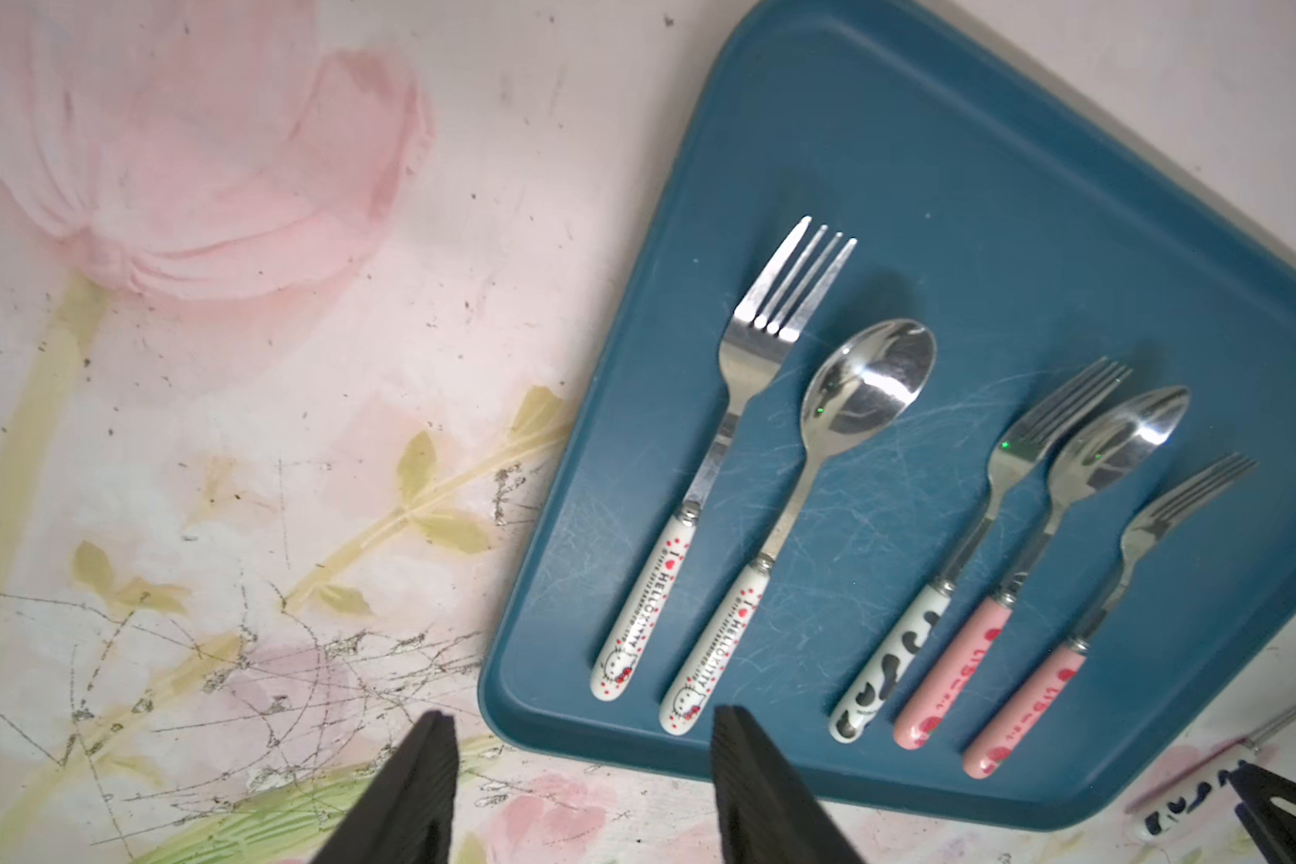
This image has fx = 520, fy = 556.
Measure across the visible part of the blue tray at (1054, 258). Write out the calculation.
Physical size ≈ 28.5 cm
Edge pixels: (839, 799), (1094, 127)
Size in pixels = sqrt((1094 - 839)^2 + (799 - 127)^2) = 719 px
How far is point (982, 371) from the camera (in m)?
0.190
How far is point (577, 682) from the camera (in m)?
0.222
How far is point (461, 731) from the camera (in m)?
0.227
